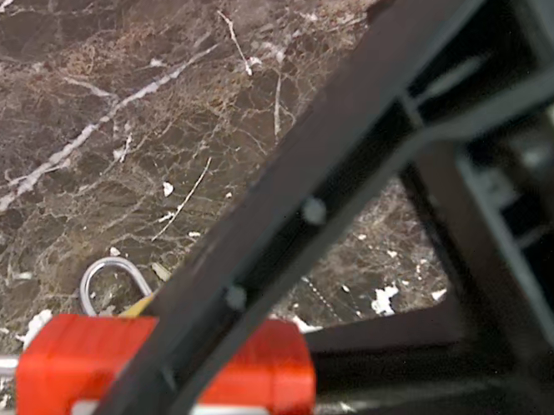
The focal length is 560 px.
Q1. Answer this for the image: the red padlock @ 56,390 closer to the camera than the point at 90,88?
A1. Yes.

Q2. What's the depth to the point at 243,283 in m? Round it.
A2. Looks like 0.07m.

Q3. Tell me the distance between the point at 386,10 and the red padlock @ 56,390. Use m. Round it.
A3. It comes to 0.07m.

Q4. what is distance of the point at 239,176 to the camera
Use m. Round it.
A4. It's about 0.37m away.

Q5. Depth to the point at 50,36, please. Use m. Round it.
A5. 0.37m.

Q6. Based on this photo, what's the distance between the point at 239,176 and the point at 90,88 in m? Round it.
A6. I get 0.12m.

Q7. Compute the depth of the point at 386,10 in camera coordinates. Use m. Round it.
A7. Maybe 0.08m.

